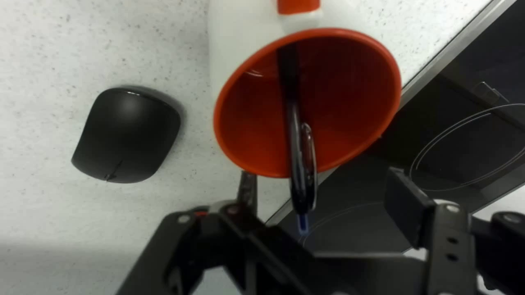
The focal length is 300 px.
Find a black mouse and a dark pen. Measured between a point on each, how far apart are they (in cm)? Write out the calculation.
Black mouse: pixel (128, 135), depth ≈ 22.6 cm
Dark pen: pixel (297, 131), depth ≈ 15.6 cm
Gap across the image ≈ 11.9 cm
Depth gap = 22.6 - 15.6 = 7.0 cm
Distance = √(gap across the image² + depth gap²) = √(11.9² + 7.0²) = 13.8 cm
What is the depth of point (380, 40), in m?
0.22
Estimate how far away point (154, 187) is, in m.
0.31
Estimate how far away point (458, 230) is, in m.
0.10
